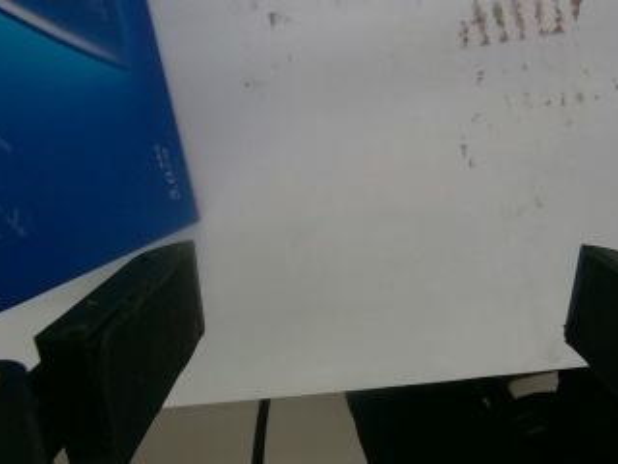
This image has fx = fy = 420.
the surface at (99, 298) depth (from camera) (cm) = 7.5
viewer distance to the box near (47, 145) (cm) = 16.4
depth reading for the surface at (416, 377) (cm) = 29.6
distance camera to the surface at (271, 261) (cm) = 29.0
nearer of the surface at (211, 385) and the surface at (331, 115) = surface at (331, 115)
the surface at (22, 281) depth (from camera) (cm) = 14.4
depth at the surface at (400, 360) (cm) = 29.5
